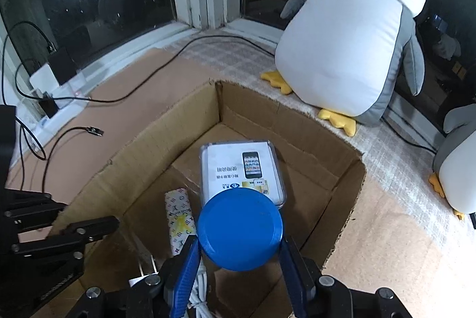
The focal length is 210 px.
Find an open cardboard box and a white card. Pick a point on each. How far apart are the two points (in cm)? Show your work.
Open cardboard box: pixel (325, 162), depth ≈ 18.4 cm
White card: pixel (238, 165), depth ≈ 18.2 cm
Offset in the image plane ≈ 8.3 cm
Depth offset = 18.4 - 18.2 = 0.2 cm
Total distance = √(offset in the image plane² + depth offset²) = √(8.3² + 0.2²) = 8.3 cm
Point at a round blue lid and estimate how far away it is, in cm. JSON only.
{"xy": [239, 226], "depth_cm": 11.4}
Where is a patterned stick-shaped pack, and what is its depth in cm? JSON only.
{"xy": [179, 212], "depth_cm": 17.5}
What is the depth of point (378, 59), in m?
0.17
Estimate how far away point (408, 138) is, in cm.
25.3
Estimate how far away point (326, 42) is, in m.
0.18
